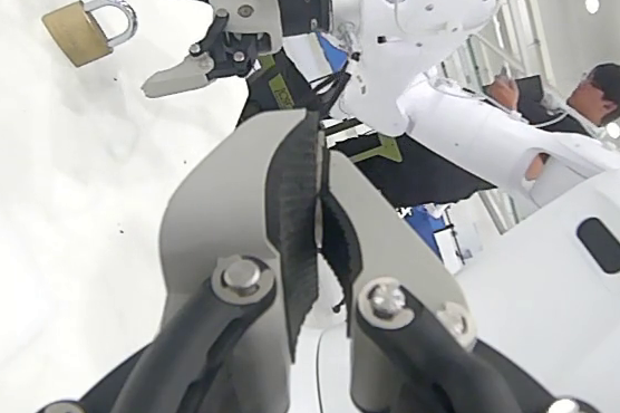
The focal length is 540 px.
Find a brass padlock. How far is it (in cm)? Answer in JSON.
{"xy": [74, 23], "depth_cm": 39.7}
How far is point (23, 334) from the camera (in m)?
0.281
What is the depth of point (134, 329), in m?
0.378
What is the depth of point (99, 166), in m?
0.405
